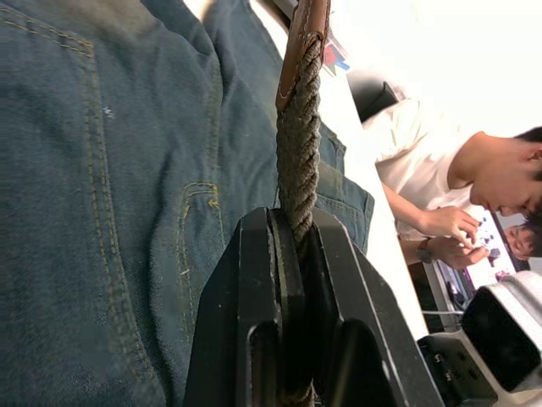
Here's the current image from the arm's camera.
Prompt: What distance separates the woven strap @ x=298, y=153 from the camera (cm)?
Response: About 7.5 centimeters

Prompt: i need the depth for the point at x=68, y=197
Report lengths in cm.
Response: About 15.2 centimeters

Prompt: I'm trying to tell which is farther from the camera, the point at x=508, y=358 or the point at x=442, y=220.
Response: The point at x=442, y=220

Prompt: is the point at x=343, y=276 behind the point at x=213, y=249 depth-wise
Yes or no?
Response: No

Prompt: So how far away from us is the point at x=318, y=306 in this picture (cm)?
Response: About 6.1 centimeters

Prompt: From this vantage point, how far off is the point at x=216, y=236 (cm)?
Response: About 21.4 centimeters

